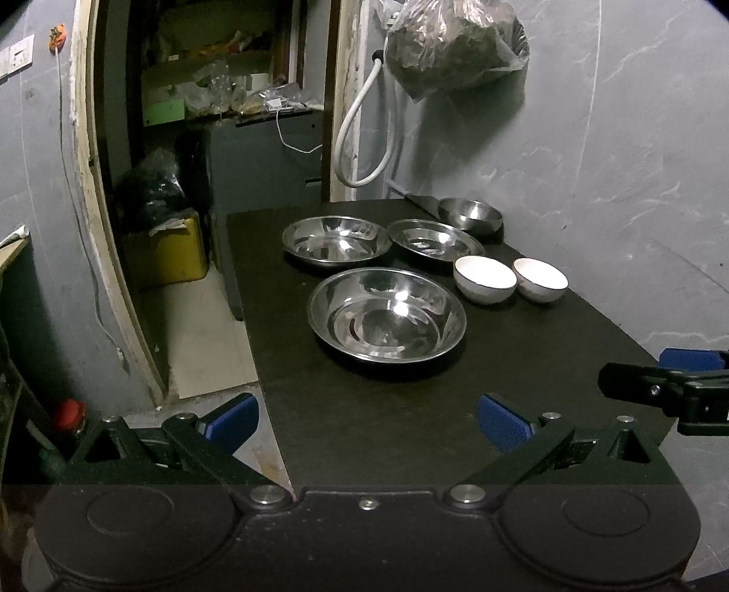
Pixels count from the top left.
In this picture, how far from the camera is the spot at pixel (x=232, y=179)? Tell me briefly.
45.8 in from the camera.
Figure out whether the spot at pixel (x=520, y=126) or the spot at pixel (x=298, y=427) is nearer the camera. Tell me briefly.
The spot at pixel (x=298, y=427), by the look of it.
The spot at pixel (x=191, y=348): more than 40 in from the lens or not? (Y/N)
Y
At what distance from the camera does the spot at pixel (x=503, y=74) appear? Tell me briefly.
The depth is 18.7 in.
Check: the spot at pixel (x=166, y=156) nearer than 100 in to camera? (Y/N)
Y
Work out how far the spot at pixel (x=127, y=382) is from the camera's viewpoint. Tell me briefly.
Around 38.8 in.
